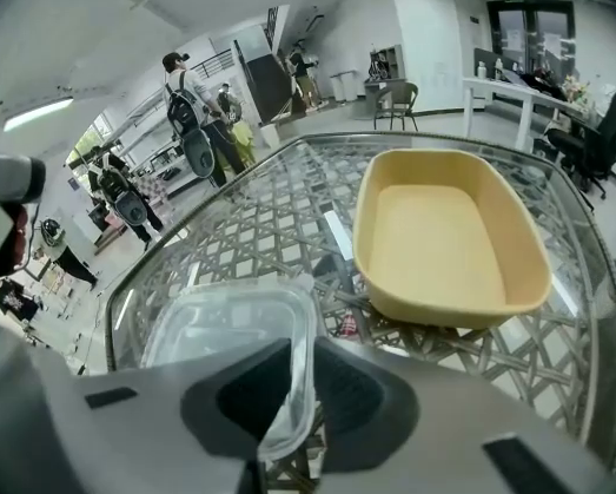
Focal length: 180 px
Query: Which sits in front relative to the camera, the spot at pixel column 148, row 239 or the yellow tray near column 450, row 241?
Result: yellow tray near column 450, row 241
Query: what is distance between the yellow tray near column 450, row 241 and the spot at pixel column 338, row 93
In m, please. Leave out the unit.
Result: 5.45
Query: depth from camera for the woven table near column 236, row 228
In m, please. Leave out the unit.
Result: 0.25
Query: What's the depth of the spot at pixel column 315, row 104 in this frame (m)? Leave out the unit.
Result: 3.54
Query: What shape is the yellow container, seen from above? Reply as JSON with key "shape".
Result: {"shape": "rounded rectangle"}
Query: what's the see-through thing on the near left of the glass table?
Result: a clear plastic container
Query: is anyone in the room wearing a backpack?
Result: Yes, at least one person on the left has a backpack on.
